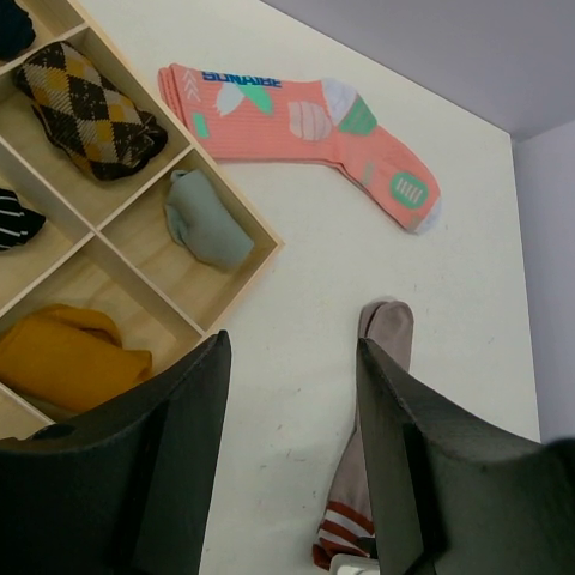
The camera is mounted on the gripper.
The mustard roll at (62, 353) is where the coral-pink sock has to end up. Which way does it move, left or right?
left

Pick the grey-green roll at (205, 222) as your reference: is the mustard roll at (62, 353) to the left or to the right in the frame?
left

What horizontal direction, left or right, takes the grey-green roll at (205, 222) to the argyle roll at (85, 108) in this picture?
left

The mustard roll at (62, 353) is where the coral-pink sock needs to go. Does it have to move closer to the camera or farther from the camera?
closer

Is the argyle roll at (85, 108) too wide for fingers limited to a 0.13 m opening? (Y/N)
N

